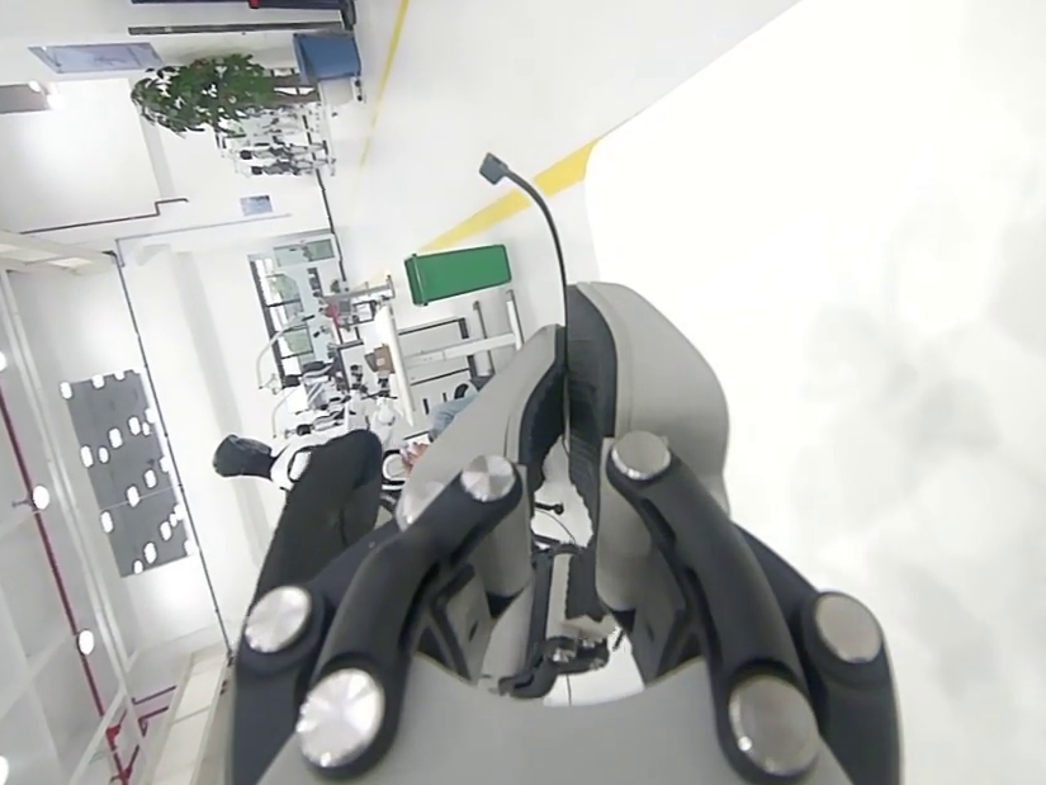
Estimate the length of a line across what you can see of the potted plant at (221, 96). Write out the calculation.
Real span ≈ 123.2 cm
Endpoints: (141, 115), (293, 80)
Apparent span = sqrt((293 - 141)^2 + (115 - 80)^2) = 156 px
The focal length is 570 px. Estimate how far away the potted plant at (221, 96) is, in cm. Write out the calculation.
Depth = focal length * real span / apparent span = 570 * 123.2 / 156 = 450.2 cm
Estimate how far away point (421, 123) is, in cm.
348.1
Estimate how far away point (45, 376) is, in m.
5.486
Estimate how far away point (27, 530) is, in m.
5.120
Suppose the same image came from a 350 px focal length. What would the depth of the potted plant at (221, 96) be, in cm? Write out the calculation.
Depth = focal length * real span / apparent span = 350 * 123.2 / 156 = 276.4 cm
